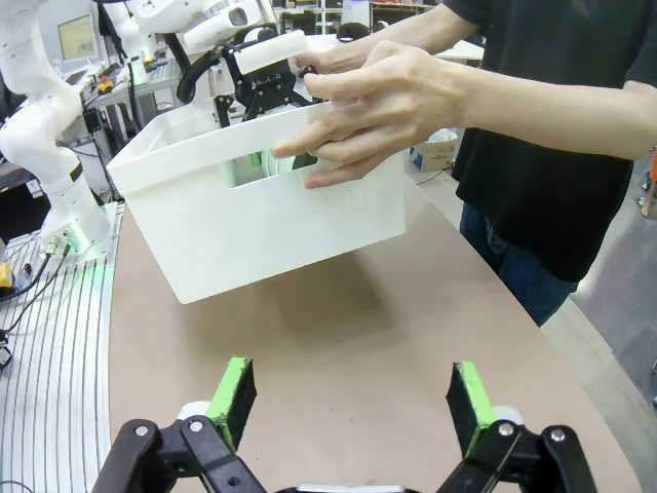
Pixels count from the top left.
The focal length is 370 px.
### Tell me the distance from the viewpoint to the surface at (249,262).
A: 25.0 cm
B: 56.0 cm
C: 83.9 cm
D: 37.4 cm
D

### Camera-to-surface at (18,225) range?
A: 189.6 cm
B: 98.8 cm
A

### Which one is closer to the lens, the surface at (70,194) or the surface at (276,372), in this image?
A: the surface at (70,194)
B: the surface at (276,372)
B

